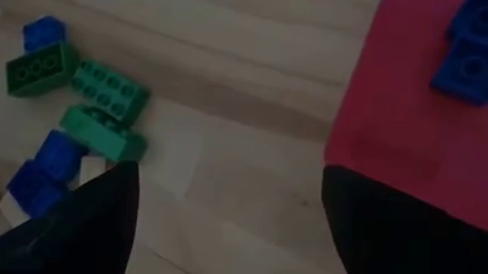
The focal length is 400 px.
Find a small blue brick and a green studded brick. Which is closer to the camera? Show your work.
Small blue brick: at (470, 76), depth ≈ 23.9 cm
Green studded brick: at (89, 125), depth ≈ 31.1 cm
Depths: 23.9 < 31.1
Answer: small blue brick
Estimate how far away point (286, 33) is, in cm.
30.4
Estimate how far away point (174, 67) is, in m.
0.33
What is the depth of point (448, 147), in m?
0.25
